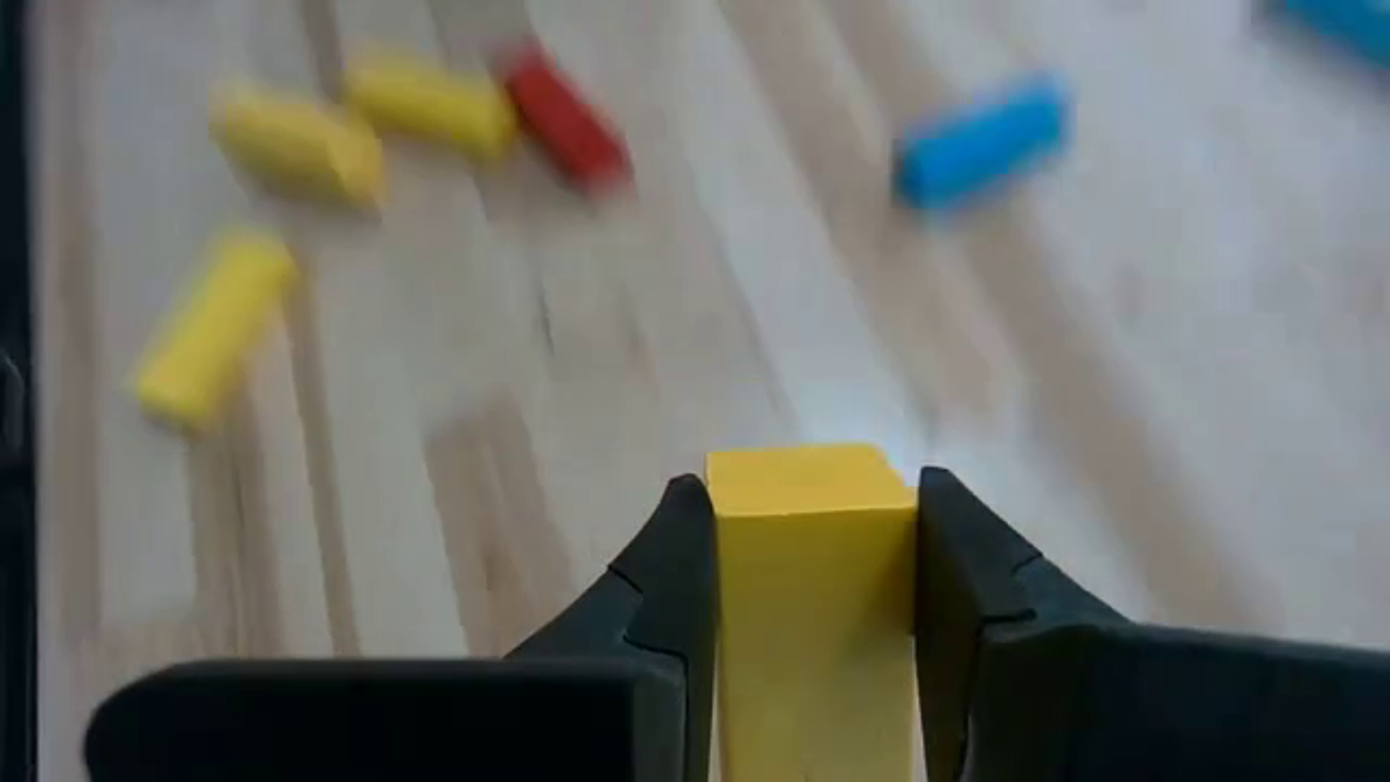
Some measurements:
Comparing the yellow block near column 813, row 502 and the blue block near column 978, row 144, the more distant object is the blue block.
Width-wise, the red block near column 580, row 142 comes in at 1.0 inches.
